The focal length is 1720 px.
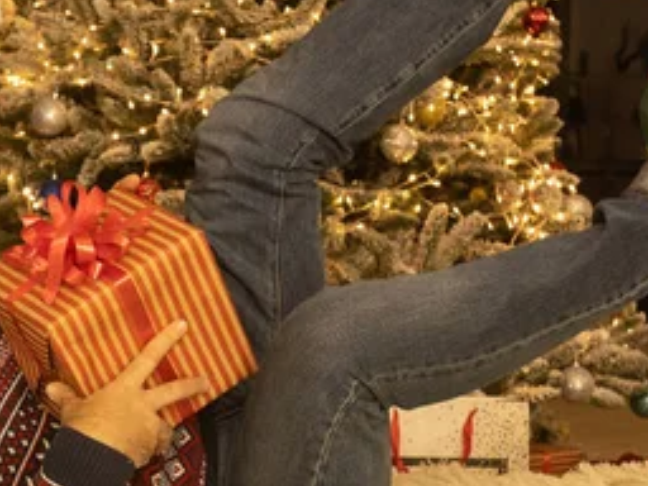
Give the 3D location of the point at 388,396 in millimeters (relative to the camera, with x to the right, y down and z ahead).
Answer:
(69, 164, 1871)

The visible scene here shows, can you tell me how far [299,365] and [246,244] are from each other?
0.17m

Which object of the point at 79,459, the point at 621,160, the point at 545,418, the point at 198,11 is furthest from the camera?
the point at 621,160

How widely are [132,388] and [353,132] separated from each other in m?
0.36

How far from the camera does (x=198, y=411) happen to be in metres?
2.03

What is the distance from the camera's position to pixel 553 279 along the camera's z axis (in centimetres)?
179

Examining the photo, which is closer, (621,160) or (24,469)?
(24,469)

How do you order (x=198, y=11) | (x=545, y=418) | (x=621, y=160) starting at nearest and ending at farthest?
(x=198, y=11) < (x=545, y=418) < (x=621, y=160)

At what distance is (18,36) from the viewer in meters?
3.50

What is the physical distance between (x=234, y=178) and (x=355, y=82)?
18cm

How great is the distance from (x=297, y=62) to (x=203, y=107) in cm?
141

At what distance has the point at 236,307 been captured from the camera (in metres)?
1.98

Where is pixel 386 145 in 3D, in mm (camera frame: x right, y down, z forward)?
(120, -191, 3380)

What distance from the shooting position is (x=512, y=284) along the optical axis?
5.91ft

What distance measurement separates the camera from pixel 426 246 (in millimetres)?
3515

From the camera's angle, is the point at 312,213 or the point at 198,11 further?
the point at 198,11

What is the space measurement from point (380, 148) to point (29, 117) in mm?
717

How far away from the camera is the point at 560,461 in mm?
3692

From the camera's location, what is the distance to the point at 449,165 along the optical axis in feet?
11.6

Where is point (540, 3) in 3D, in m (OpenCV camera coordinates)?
(0.48, -0.53, 3.85)

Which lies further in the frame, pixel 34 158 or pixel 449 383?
pixel 34 158

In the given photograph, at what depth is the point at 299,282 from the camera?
199cm

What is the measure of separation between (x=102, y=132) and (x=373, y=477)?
1.62 metres
